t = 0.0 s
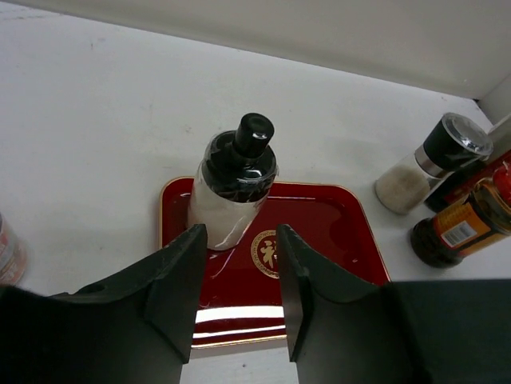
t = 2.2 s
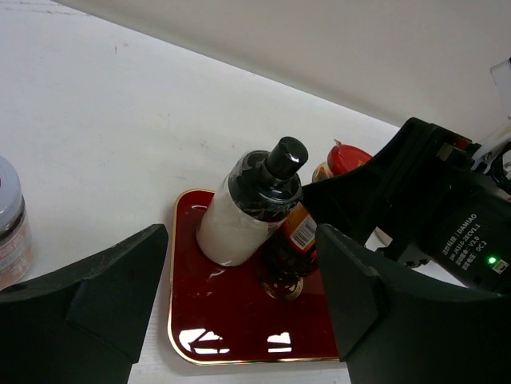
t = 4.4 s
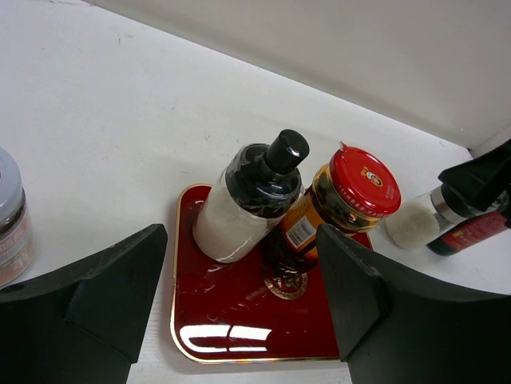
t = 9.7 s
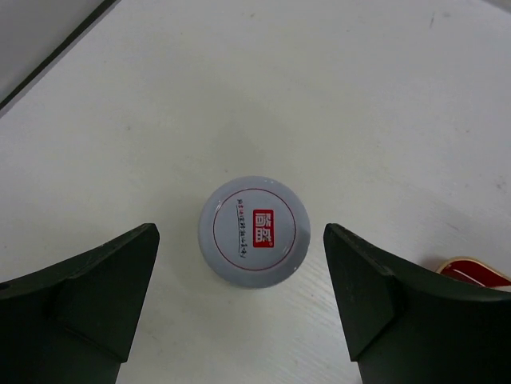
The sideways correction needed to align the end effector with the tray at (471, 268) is 7.3 inches to the right.
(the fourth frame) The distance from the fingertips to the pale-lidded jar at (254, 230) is 0.8 inches.
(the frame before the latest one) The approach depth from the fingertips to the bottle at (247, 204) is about 2.4 inches.
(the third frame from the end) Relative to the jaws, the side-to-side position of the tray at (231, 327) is 0.4 inches to the left.
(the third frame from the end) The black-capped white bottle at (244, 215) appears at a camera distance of 9.4 inches.
